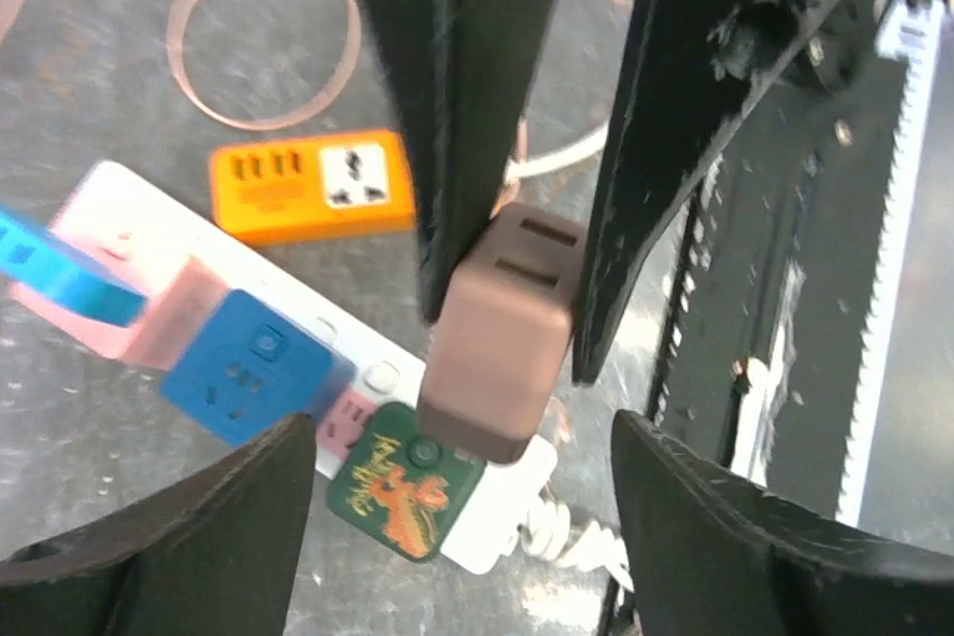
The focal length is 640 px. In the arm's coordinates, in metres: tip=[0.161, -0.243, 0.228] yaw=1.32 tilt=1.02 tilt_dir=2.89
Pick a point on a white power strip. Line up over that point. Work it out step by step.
White power strip: at (114, 195)
Spot straight below the gripper: (461, 424)
Gap right in the picture ≈ -0.192 m
Gap up in the picture ≈ 0.130 m
Picture right, in the arm's axes = (cos(yaw), sin(yaw)) = (cos(1.32), sin(1.32)) = (0.248, 0.969)
Picture up, in the arm's axes = (-sin(yaw), cos(yaw)) = (-0.969, 0.248)
Move = gap right * picture right + gap up * picture up = -0.192 * (0.248, 0.969) + 0.130 * (-0.969, 0.248) = (-0.174, -0.154) m
New position = tip + move = (0.161, -0.243) + (-0.174, -0.154) = (-0.013, -0.397) m
Distance to move = sqrt((-0.174)^2 + (-0.154)^2) = 0.232 m
Lined up already (within 0.02 m)? 0.232 >= 0.02, so no
